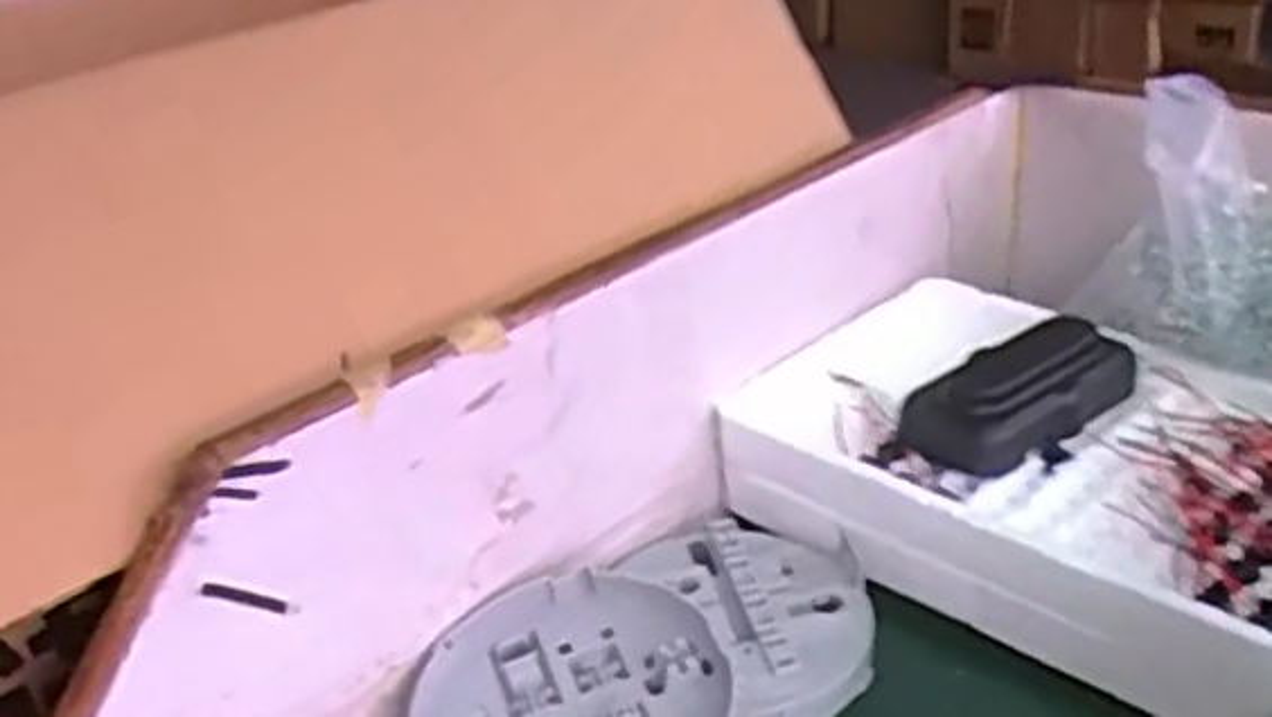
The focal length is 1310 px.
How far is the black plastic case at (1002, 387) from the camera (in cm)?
52.7
